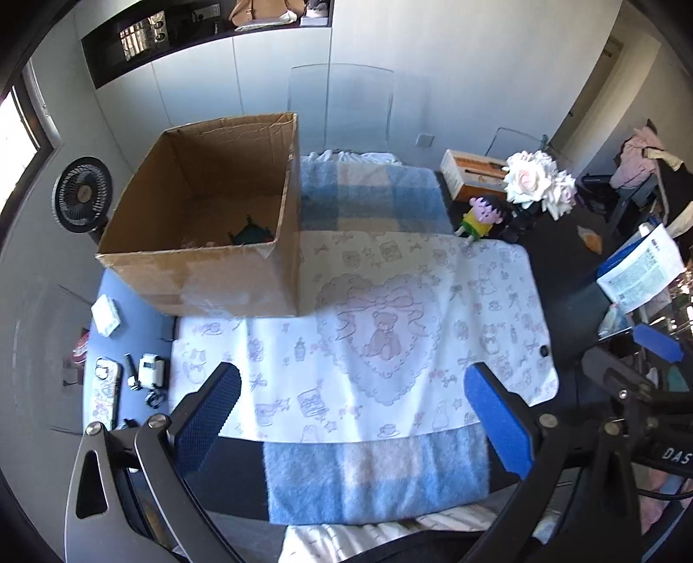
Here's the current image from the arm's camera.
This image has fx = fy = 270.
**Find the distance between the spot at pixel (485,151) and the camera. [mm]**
roughly 1381 millimetres

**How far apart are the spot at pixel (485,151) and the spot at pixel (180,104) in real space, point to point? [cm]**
roughly 177.7 centimetres

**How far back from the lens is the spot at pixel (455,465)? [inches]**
roughly 14.3 inches

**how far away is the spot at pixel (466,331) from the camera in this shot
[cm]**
roughly 47.4 centimetres

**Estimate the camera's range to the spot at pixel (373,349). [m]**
roughly 0.444 metres

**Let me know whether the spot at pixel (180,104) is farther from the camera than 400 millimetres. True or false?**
true

